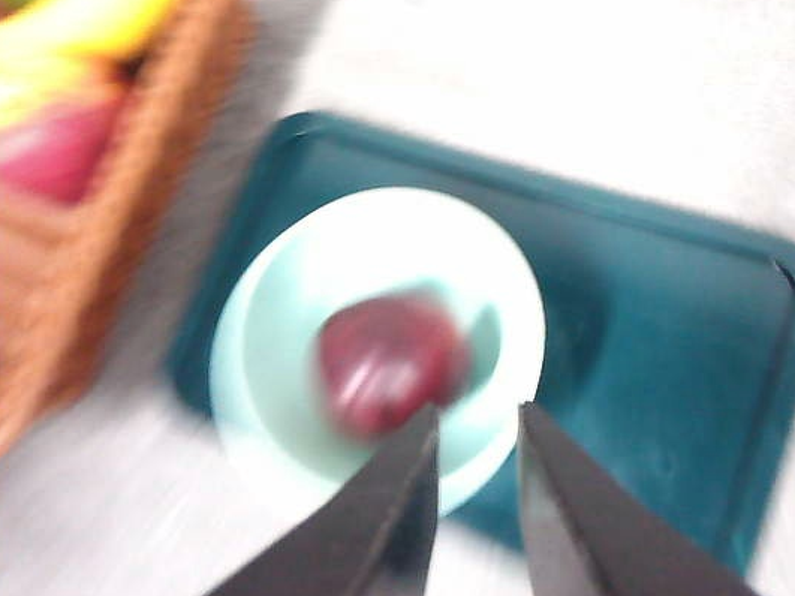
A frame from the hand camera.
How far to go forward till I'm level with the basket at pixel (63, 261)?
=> Approximately 6.0in.
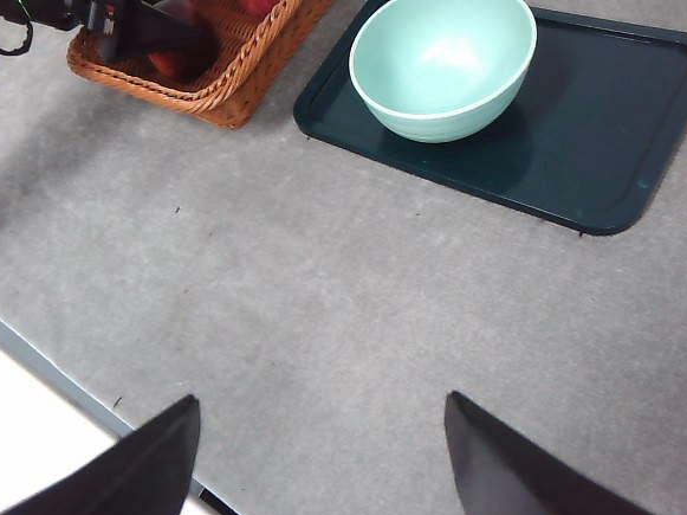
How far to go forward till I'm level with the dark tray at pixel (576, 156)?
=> Approximately 9.9in.
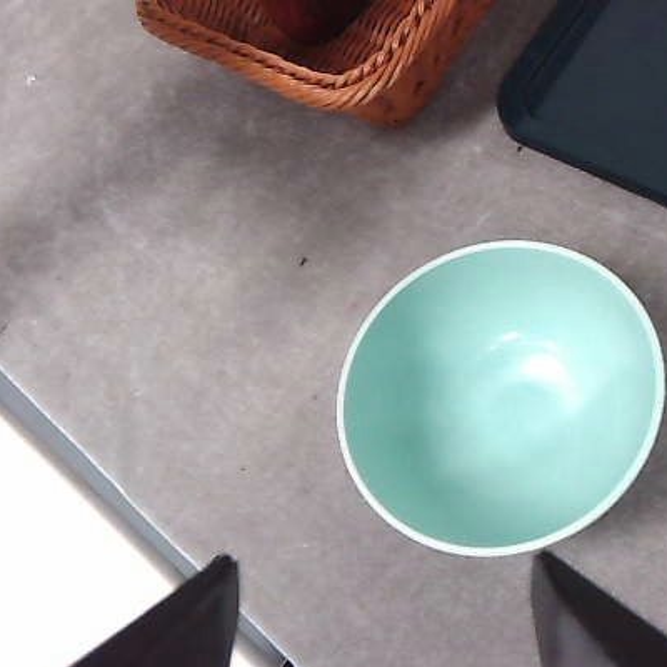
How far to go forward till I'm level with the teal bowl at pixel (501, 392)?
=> Approximately 7.9in.
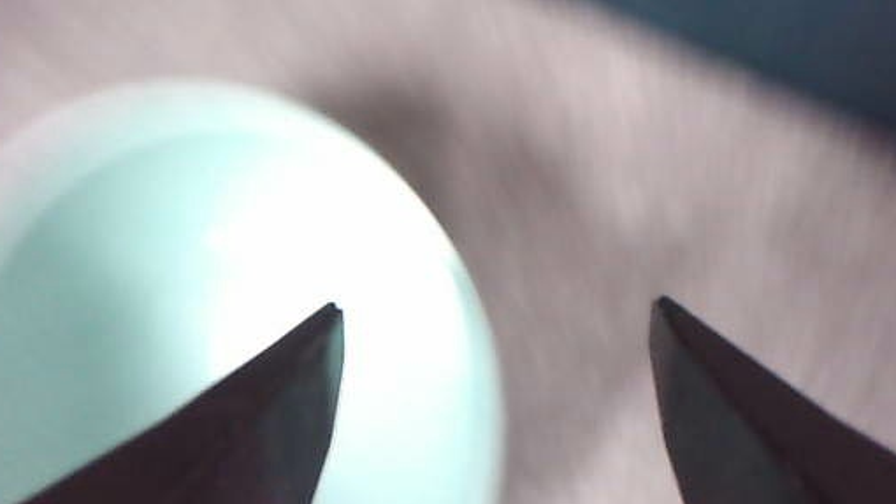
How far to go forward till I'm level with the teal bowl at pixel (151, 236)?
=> Approximately 2.7in.
